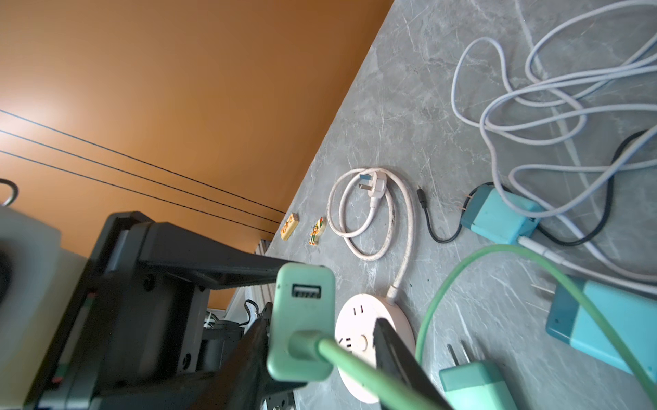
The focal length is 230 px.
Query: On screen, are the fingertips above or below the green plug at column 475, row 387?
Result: In the photo, the fingertips are above the green plug at column 475, row 387.
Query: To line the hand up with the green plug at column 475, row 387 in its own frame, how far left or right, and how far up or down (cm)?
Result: It's 11.8 cm right and 11.0 cm down.
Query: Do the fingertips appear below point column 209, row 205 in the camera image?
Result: Yes.
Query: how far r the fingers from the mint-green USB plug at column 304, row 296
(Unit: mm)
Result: The gap is 13 mm.
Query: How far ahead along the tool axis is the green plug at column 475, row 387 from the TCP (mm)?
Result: Roughly 32 mm.
